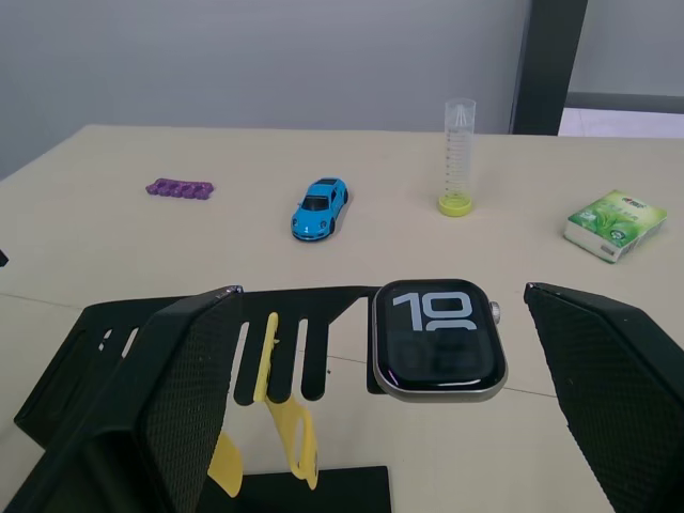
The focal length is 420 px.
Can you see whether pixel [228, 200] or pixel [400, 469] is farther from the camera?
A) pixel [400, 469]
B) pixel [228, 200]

B) pixel [228, 200]

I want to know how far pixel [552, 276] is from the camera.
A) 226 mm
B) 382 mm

B) 382 mm

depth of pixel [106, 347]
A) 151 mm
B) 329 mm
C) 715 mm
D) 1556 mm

A) 151 mm

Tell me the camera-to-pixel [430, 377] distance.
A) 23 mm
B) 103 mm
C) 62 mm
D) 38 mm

B) 103 mm

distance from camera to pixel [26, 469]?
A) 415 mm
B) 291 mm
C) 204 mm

B) 291 mm

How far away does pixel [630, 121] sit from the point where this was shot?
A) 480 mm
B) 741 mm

B) 741 mm

